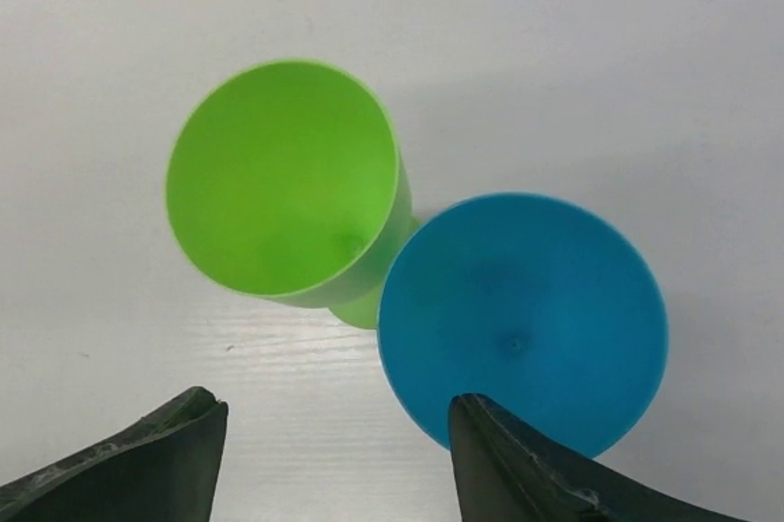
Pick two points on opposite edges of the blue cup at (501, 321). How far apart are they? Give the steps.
Actual size ≈ 8.2 cm
Edges: (379, 313), (666, 332)
Size in the image = √((666 - 379)² + (332 - 313)²) = 288 px
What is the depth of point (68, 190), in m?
0.418
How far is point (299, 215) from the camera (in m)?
0.265
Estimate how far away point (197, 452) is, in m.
0.126
